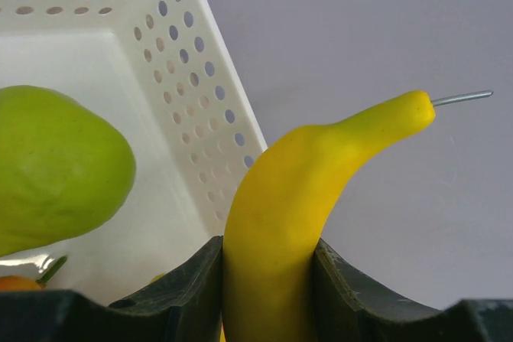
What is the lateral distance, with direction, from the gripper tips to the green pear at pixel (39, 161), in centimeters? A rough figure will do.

9 cm to the left.

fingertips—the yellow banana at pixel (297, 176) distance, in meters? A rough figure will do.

0.05 m.

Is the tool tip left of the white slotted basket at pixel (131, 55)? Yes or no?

No.

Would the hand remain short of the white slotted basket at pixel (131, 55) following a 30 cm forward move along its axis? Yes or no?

No.

